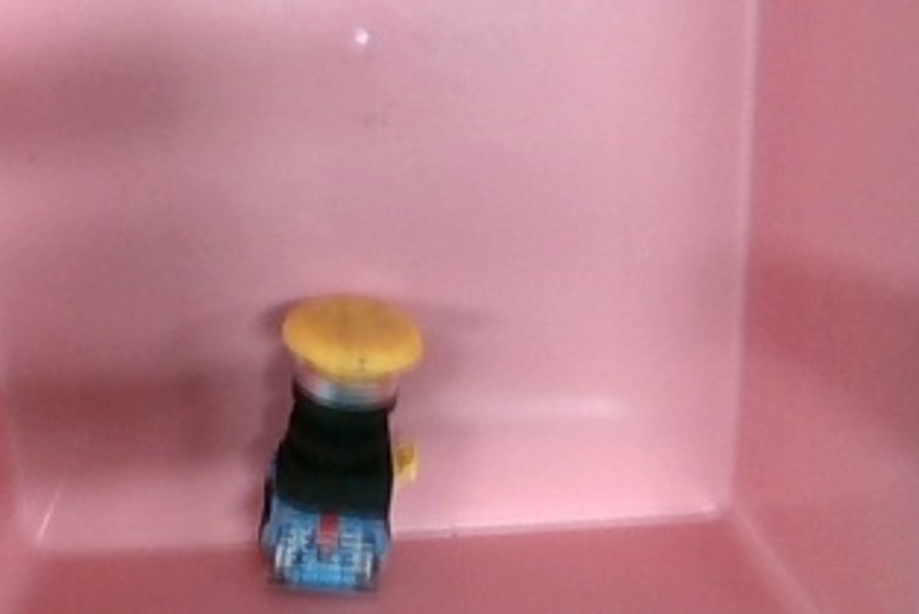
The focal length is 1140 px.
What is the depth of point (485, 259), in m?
0.325
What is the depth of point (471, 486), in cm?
34.6
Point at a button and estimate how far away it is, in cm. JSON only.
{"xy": [342, 448], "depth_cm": 31.0}
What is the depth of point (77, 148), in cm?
31.5
